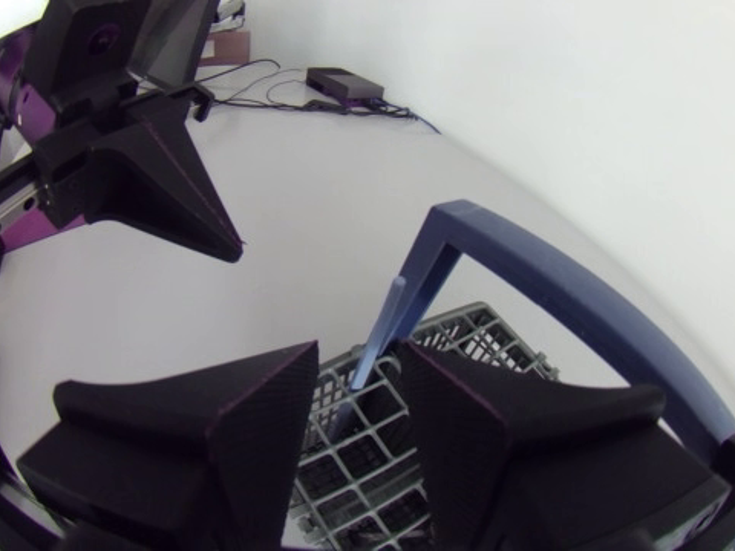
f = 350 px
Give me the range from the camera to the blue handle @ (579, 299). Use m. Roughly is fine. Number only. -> 0.08
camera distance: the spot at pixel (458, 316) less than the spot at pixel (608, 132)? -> Yep.
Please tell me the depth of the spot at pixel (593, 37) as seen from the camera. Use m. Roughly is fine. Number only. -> 0.40
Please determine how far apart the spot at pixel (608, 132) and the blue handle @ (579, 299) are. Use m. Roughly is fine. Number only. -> 0.59
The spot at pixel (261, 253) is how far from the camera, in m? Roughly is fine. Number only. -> 0.38
